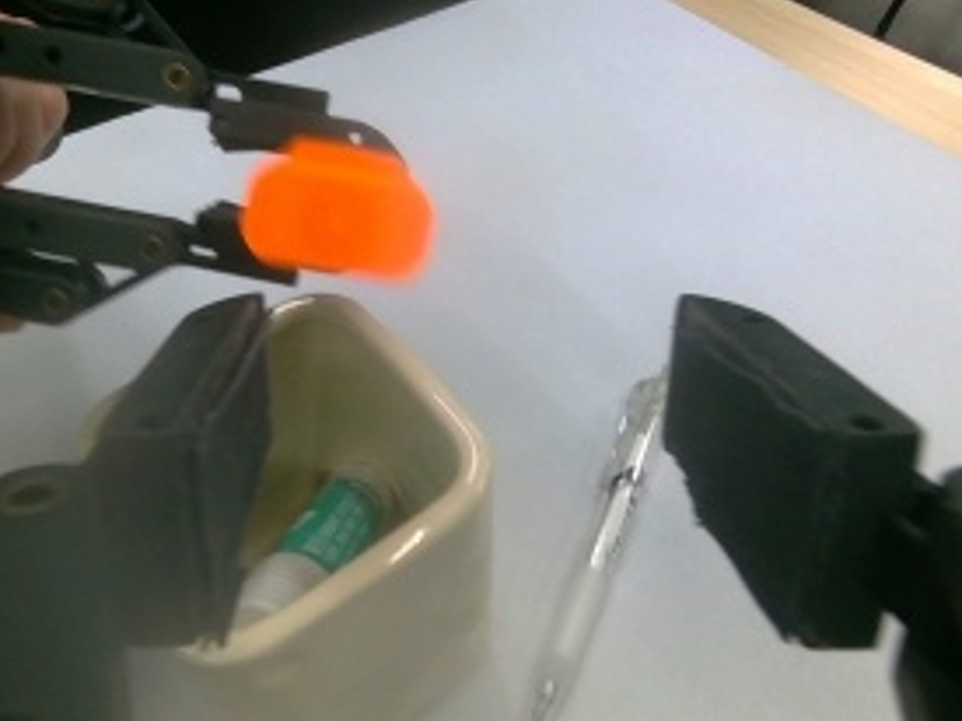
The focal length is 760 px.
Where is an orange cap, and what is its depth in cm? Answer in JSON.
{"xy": [337, 215], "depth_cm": 14.7}
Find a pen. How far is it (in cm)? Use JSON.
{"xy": [627, 474], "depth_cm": 27.3}
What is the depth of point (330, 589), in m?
0.152
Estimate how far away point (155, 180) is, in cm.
43.6
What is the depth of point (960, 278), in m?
0.330
